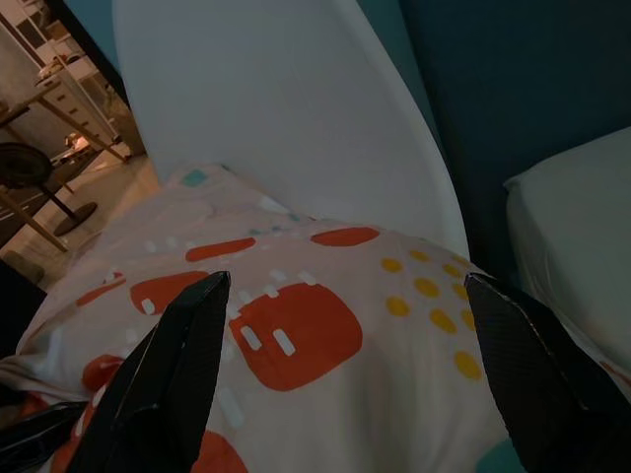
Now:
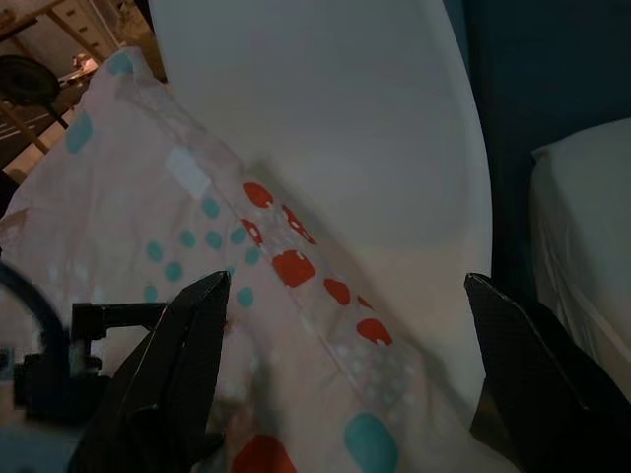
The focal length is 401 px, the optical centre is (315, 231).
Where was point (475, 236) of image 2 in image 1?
hidden
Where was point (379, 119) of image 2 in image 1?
[351, 171]
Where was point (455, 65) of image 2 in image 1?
[414, 116]
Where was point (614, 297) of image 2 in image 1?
[597, 317]
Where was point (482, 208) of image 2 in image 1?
[459, 245]
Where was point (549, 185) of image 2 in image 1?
[523, 214]
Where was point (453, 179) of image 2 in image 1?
[428, 220]
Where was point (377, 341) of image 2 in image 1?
hidden
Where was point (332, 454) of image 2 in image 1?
out of view
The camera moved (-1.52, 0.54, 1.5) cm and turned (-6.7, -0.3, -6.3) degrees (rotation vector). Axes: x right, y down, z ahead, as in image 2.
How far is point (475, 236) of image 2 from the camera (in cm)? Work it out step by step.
In image 1: hidden, so can't triangulate
Depth ≈ 38.8 cm
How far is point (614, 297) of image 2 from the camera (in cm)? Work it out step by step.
In image 1: (597, 317)
Lens distortion: small
Without the rotation = (597, 317) rotated by (6.7, 0.3, 6.3) degrees = (585, 299)
Parallax in x = 585 − 614 = -29 px
Pixels from centre = 585 − 315 = 270 px
Depth = (focal length × move right − pixels from centre × move ahead) ÷ parallax = (401 × (-1.52) − 270 × 1.5) ÷ (-29) = (-609.52 − 405) ÷ (-29) = -1014.52 ÷ (-29) = 35.0 cm
